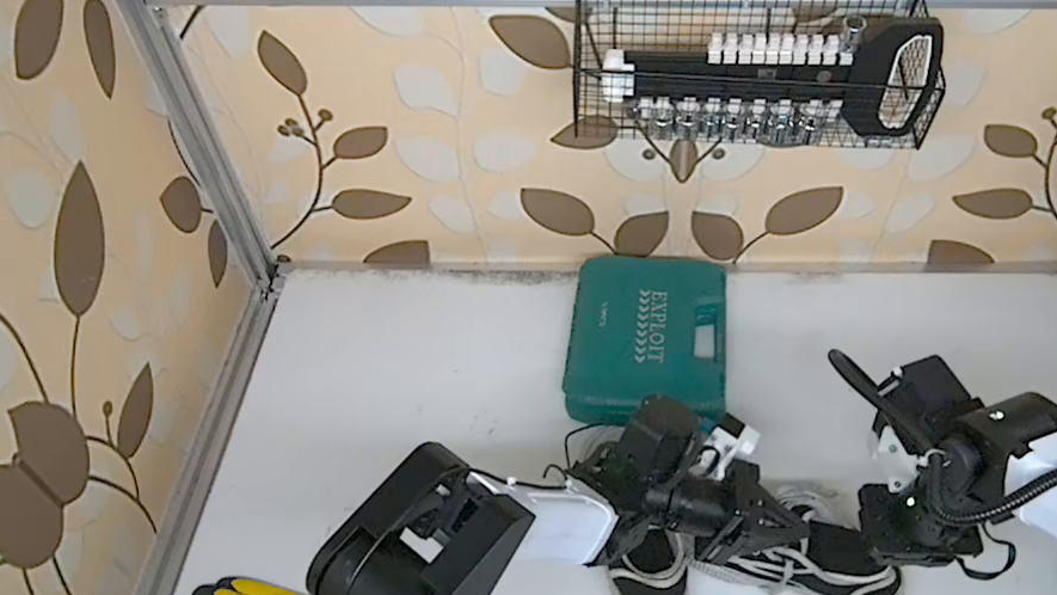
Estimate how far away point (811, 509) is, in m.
0.90
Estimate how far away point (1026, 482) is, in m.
0.59
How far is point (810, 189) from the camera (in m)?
1.16
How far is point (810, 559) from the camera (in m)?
0.86
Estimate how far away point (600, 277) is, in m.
1.18
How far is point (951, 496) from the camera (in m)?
0.66
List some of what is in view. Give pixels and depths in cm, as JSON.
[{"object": "green plastic tool case", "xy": [645, 330], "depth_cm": 109.2}]
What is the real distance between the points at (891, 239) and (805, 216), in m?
0.13
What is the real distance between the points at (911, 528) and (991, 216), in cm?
62.0
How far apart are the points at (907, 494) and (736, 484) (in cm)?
15.7
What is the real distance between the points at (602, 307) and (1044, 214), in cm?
61.8
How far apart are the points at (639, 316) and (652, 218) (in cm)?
16.7
